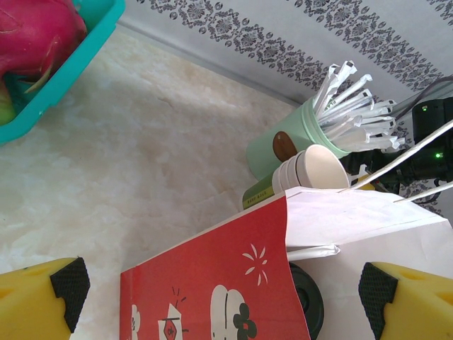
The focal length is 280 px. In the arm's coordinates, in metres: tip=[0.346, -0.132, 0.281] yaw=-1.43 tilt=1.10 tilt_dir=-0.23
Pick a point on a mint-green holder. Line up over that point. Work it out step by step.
Mint-green holder: at (301, 125)
Where the gripper would land: (73, 310)
Error right in the image ≈ 0.228 m
Error up in the image ≈ 0.252 m
Image right, in the arm's axes = (cos(yaw), sin(yaw)) = (cos(-1.43), sin(-1.43)) = (0.140, -0.990)
Image up, in the arm's axes = (-sin(yaw), cos(yaw)) = (0.990, 0.140)
Move = error right × image right + error up × image up = 0.228 × (0.140, -0.990) + 0.252 × (0.990, 0.140) = (0.281, -0.190) m
Goal = tip + move = (0.346, -0.132) + (0.281, -0.190) = (0.627, -0.322) m
Distance to move = √(0.281² + (-0.190)²) = 0.339 m
Lined up before moving (within 0.02 m)? 0.339 ≥ 0.02, so no
